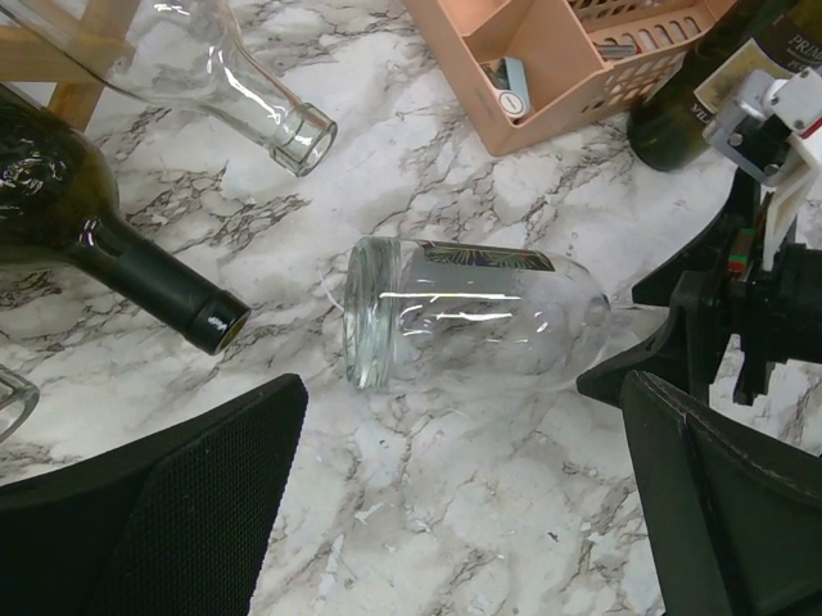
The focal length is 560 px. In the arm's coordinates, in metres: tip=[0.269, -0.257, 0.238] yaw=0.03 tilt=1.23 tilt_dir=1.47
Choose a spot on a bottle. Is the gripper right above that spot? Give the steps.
Bottle: pixel (28, 189)
Where the gripper would land: (349, 455)
Offset right in the picture: about -0.155 m
Offset up in the picture: about 0.096 m
Picture right, in the arm's axes = (cos(yaw), sin(yaw)) = (cos(0.03), sin(0.03)) = (1.000, 0.030)
Picture up, in the arm's axes = (-sin(yaw), cos(yaw)) = (-0.030, 1.000)
Move = offset right * picture right + offset up * picture up = -0.155 * (1.000, 0.030) + 0.096 * (-0.030, 1.000) = (-0.158, 0.091) m
New position = tip + move = (0.269, -0.257) + (-0.158, 0.091) = (0.111, -0.166) m
Distance to move = sqrt((-0.158)^2 + 0.091^2) = 0.182 m
Lined up (within 0.02 m)? 0.182 >= 0.02, so no
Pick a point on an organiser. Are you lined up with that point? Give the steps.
Organiser: pixel (546, 32)
Where the gripper would land: (349, 455)
Offset right in the picture: about 0.113 m
Offset up in the picture: about 0.312 m
Picture right, in the arm's axes = (cos(yaw), sin(yaw)) = (cos(0.03), sin(0.03)) = (1.000, 0.030)
Picture up, in the arm's axes = (-sin(yaw), cos(yaw)) = (-0.030, 1.000)
Move = offset right * picture right + offset up * picture up = 0.113 * (1.000, 0.030) + 0.312 * (-0.030, 1.000) = (0.104, 0.315) m
New position = tip + move = (0.269, -0.257) + (0.104, 0.315) = (0.373, 0.058) m
Distance to move = sqrt(0.104^2 + 0.315^2) = 0.332 m
Lined up (within 0.02 m)? 0.332 >= 0.02, so no
